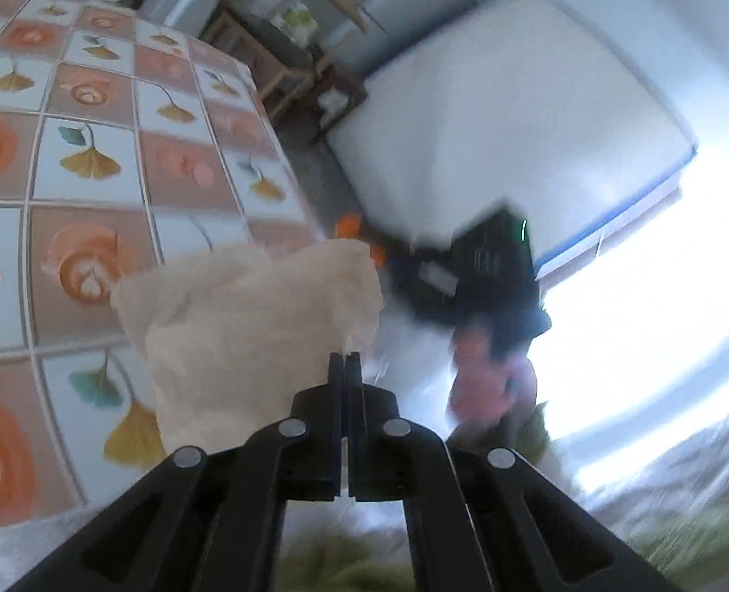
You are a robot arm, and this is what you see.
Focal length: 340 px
1. Find the real distance, not the image one, between the tiled table at [71, 164] and the orange peel at [352, 225].
0.7 ft
2. camera to the tiled table at [71, 164] distance pls
0.5 ft
3. Where along the depth axis is the white mattress at [496, 115], counting from the camera?
4.8 ft
4. how far behind point [568, 232], depth-wise, is point [616, 383]?
1.7 ft
5. What's the depth of point [470, 50] in this frame?
4.9 ft
6. Give me the depth of the orange peel at [352, 225].
0.8 ft
7. how much farther is point [343, 211] compared to point [85, 110]
4.7 ft
8. Does the gap between the lens and point [235, 160] exceed 0.47 ft? Yes or no?
yes
